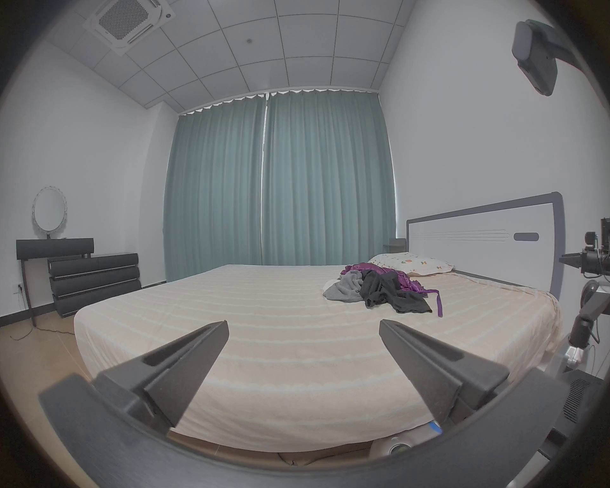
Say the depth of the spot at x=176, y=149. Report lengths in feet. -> 6.6 feet
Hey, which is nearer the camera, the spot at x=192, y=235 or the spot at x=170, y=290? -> the spot at x=170, y=290
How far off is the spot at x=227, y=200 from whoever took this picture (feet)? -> 6.6 feet
